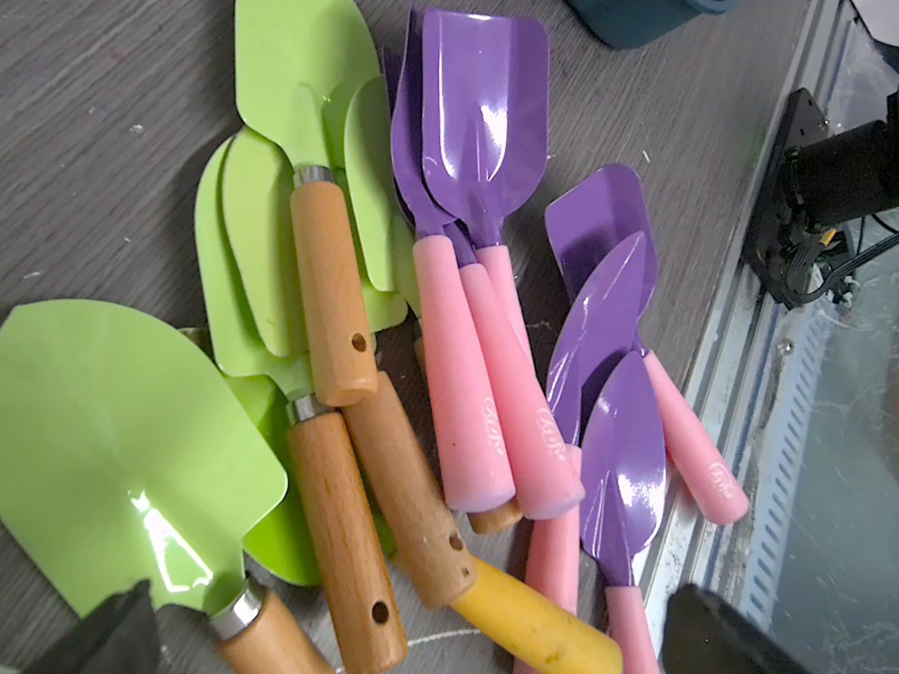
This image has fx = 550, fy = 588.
**Question:** Using screen coordinates where y increases downward, is the dy needed to move a cursor from the brown handle at (371, 638) to the pink handle at (476, 473) negative or positive?
**Answer:** negative

**Question:** If a function returns true when its first argument is farther from the camera, does `check(the purple shovel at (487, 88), the brown handle at (371, 638))` return true?
**Answer:** yes

**Question:** With equal real widths, which would appear narrower in the image: the brown handle at (371, 638) or the purple shovel?
**Answer:** the purple shovel

